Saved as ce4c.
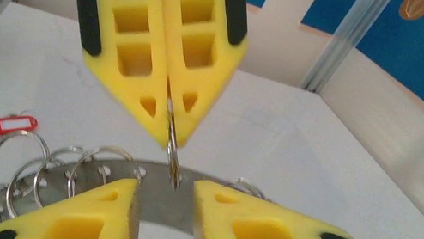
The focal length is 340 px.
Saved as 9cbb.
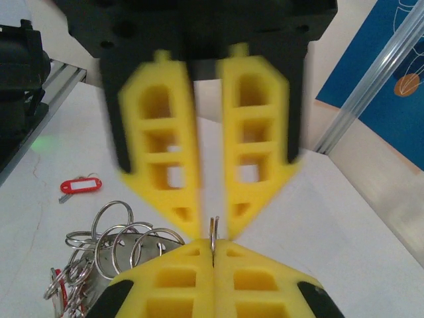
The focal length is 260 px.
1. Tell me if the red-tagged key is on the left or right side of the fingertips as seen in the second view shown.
left
